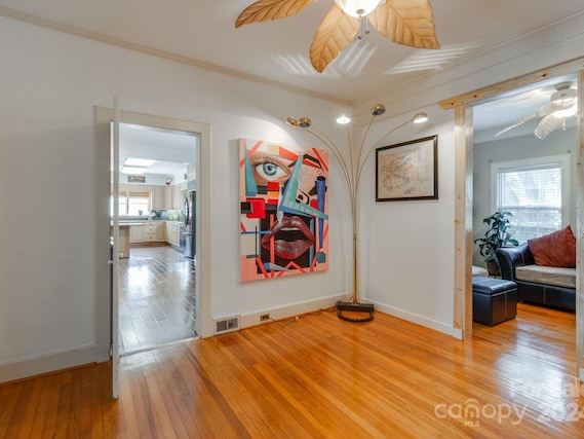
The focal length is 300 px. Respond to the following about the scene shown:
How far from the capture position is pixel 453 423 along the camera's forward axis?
173 centimetres

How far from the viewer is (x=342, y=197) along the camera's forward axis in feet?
12.9

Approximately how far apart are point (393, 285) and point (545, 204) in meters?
3.22

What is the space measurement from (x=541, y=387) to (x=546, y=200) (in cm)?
380

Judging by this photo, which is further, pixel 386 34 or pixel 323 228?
pixel 323 228

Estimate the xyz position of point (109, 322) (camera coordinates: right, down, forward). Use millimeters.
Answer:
(-1516, 850, 2440)

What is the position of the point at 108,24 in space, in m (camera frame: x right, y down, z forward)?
(-1.43, -1.51, 2.29)

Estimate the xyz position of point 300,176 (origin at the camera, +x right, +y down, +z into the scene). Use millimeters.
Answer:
(94, -509, 3508)

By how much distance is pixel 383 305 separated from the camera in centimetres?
369

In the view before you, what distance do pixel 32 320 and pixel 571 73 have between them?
4433 millimetres

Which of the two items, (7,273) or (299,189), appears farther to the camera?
(299,189)

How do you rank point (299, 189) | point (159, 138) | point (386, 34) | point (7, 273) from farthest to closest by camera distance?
point (159, 138), point (299, 189), point (7, 273), point (386, 34)

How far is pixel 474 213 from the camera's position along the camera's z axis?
18.6 ft

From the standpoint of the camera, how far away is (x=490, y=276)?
207 inches

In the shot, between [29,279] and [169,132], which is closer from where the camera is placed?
[29,279]

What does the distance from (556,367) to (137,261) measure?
25.1 ft

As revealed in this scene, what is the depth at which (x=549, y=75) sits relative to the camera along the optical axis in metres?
2.37

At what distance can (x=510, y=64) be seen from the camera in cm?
258

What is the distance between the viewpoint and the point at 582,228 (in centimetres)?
220

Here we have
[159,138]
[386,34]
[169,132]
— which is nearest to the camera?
[386,34]

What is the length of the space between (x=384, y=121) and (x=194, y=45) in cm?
228

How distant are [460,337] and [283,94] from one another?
3.16 metres

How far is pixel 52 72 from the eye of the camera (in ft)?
7.46
